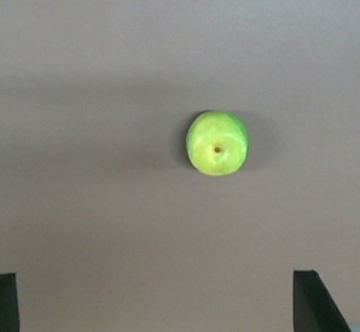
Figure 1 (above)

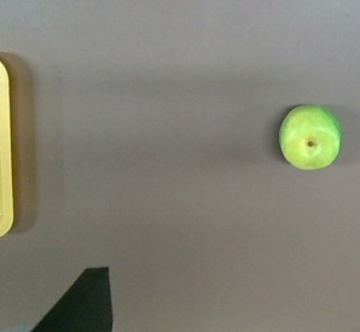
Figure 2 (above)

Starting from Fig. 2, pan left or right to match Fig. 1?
Right
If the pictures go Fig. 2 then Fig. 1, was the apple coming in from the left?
No
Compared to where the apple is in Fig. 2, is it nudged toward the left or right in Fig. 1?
Left
